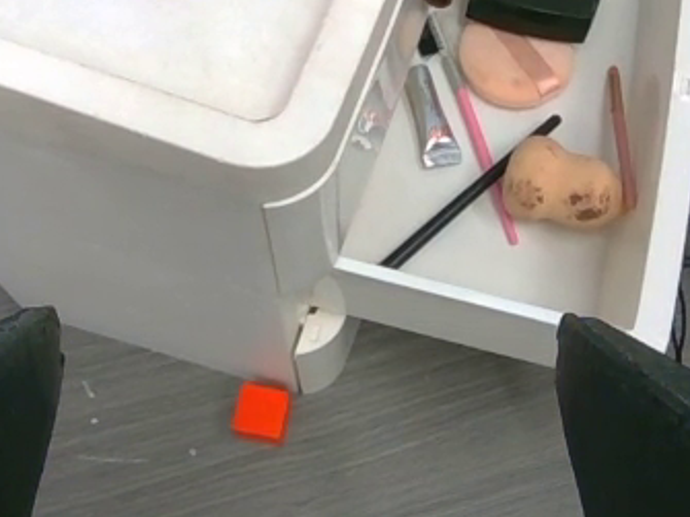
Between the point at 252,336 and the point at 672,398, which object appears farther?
the point at 252,336

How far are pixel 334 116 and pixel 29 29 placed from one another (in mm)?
107

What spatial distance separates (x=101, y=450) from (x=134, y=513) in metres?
0.04

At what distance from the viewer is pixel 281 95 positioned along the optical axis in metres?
0.27

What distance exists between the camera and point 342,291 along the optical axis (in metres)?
0.37

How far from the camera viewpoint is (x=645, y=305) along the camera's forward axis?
13.38 inches

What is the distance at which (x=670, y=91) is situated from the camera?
37.7 centimetres

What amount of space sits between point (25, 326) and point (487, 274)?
30.5cm

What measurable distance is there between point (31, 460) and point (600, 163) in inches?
12.41

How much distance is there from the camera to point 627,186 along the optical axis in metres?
0.41

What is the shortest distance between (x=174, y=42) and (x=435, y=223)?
17.2cm

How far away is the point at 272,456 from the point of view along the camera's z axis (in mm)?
464

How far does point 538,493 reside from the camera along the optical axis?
0.46m

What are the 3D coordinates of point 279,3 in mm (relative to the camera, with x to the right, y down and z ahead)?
(-21, -83, 285)

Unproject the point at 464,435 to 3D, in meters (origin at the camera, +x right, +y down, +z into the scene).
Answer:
(0.062, 0.091, 0.468)

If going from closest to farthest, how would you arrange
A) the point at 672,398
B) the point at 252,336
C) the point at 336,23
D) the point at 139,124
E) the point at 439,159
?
the point at 672,398, the point at 139,124, the point at 336,23, the point at 252,336, the point at 439,159

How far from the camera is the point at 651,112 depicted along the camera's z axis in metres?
0.40

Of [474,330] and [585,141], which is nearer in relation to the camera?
[474,330]

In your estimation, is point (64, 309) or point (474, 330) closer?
point (474, 330)

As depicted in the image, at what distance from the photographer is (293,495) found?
45.7cm

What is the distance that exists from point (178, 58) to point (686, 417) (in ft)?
0.71

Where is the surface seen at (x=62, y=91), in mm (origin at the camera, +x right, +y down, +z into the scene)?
(-79, -47, 245)

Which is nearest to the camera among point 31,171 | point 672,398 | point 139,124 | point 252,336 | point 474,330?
point 672,398
